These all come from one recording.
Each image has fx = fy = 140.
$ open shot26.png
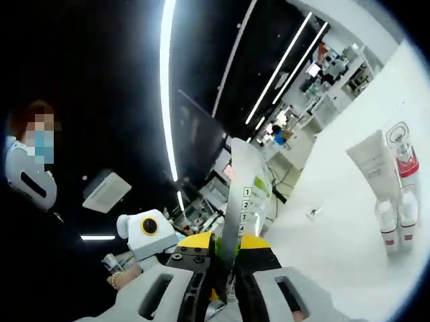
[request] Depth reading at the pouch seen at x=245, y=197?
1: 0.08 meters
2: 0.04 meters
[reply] 1: 0.08 meters
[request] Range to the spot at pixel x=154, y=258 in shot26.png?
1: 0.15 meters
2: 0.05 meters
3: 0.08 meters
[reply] 1: 0.15 meters
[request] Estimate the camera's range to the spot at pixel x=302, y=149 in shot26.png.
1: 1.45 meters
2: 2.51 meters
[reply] 2: 2.51 meters
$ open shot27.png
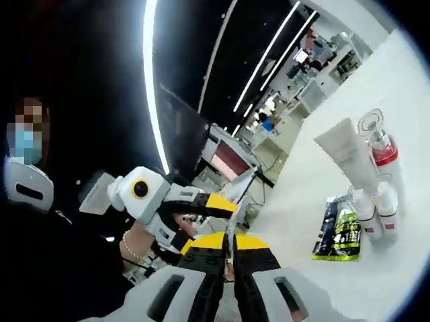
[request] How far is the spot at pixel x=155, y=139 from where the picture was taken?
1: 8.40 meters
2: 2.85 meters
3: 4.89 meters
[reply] 2: 2.85 meters
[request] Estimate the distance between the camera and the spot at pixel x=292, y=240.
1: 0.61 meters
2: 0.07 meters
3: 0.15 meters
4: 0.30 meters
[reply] 4: 0.30 meters
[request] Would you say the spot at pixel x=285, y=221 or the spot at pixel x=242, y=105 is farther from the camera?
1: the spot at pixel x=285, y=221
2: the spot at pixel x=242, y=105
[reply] 2: the spot at pixel x=242, y=105
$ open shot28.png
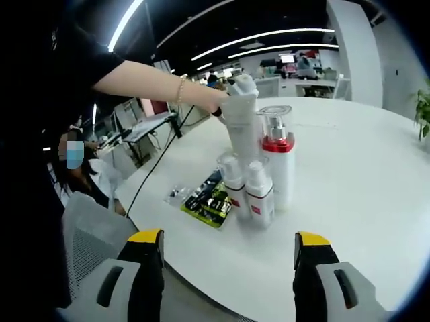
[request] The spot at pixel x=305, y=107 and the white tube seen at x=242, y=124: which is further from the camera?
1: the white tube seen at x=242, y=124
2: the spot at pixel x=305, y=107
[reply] 2: the spot at pixel x=305, y=107
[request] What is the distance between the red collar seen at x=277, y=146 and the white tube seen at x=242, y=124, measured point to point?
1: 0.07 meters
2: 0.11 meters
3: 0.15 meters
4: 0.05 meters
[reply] 4: 0.05 meters
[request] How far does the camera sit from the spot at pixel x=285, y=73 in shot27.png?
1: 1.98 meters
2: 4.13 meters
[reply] 2: 4.13 meters
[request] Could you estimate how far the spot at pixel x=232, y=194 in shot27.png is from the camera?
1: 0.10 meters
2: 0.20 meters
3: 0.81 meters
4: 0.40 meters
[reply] 3: 0.81 meters
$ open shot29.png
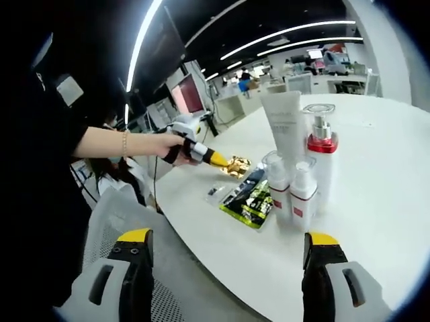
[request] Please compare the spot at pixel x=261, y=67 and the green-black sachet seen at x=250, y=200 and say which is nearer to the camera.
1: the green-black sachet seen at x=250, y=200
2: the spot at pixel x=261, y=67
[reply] 1: the green-black sachet seen at x=250, y=200
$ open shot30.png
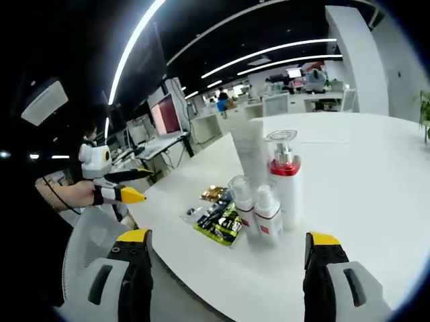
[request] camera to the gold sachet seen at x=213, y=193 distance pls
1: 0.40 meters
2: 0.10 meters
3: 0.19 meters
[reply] 1: 0.40 meters
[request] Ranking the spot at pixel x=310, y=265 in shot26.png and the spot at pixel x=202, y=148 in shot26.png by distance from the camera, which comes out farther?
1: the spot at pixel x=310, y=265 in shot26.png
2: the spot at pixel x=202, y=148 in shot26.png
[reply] 2: the spot at pixel x=202, y=148 in shot26.png
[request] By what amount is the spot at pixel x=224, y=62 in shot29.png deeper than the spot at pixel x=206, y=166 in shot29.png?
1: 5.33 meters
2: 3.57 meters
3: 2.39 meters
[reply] 2: 3.57 meters
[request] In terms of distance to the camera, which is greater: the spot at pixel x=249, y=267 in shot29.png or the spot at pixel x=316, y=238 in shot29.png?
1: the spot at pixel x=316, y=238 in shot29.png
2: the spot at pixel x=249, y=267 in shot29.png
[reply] 2: the spot at pixel x=249, y=267 in shot29.png
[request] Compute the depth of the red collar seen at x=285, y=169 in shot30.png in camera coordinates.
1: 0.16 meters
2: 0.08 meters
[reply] 1: 0.16 meters
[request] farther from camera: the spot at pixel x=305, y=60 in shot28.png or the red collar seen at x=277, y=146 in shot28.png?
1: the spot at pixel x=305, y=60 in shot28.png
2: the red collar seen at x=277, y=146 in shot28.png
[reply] 1: the spot at pixel x=305, y=60 in shot28.png
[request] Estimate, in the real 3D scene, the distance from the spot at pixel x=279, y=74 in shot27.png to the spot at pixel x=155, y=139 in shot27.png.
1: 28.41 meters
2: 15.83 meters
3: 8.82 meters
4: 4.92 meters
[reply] 4: 4.92 meters
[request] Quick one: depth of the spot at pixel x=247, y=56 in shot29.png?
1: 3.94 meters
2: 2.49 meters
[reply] 1: 3.94 meters
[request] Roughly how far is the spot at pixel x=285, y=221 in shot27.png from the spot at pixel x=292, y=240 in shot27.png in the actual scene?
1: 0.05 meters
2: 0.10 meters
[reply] 2: 0.10 meters
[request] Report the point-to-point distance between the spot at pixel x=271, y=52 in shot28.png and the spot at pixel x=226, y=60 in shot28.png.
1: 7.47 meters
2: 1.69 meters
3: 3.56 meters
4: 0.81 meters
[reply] 2: 1.69 meters
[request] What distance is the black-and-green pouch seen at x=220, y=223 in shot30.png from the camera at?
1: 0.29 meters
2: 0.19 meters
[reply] 1: 0.29 meters
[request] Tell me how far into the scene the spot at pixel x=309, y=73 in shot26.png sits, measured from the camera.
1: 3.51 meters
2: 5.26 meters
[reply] 1: 3.51 meters
